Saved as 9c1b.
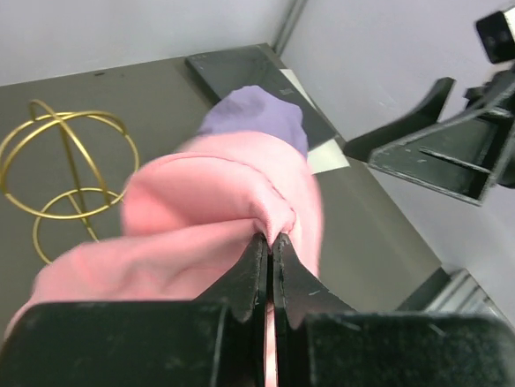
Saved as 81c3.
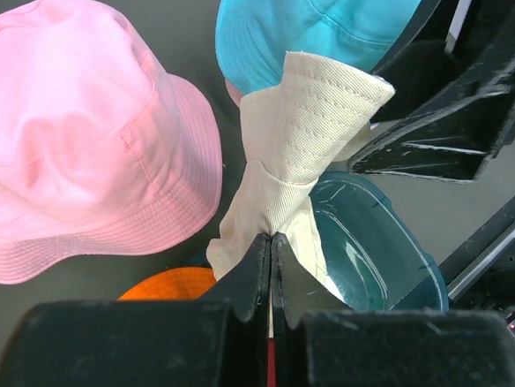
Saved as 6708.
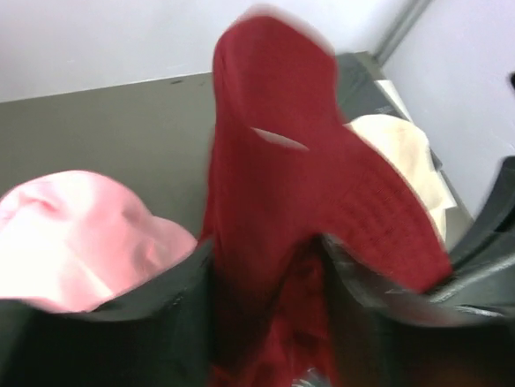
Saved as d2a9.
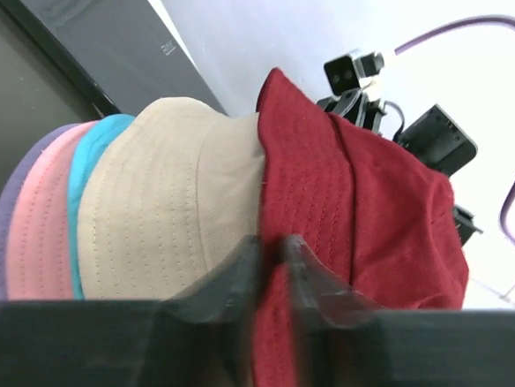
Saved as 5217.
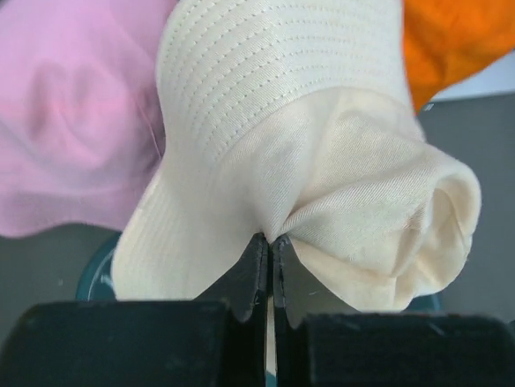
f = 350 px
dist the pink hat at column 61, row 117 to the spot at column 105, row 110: 2.9 cm.
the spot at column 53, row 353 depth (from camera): 3.2 cm.
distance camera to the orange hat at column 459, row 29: 22.9 cm.
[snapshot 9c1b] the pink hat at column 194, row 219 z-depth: 16.6 cm.
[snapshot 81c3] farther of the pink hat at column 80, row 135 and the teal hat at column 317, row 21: The teal hat.
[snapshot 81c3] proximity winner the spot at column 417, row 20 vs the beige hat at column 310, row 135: The beige hat at column 310, row 135.
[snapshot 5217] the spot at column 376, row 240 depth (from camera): 14.7 cm.
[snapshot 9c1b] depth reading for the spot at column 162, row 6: 66.3 cm.
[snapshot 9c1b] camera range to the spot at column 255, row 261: 10.8 cm.
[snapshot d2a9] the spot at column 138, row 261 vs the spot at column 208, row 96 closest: The spot at column 138, row 261.
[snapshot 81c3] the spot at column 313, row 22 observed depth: 30.1 cm.
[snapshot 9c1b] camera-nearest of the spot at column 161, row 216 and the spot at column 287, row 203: The spot at column 287, row 203.
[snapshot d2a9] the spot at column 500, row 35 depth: 46.5 cm.
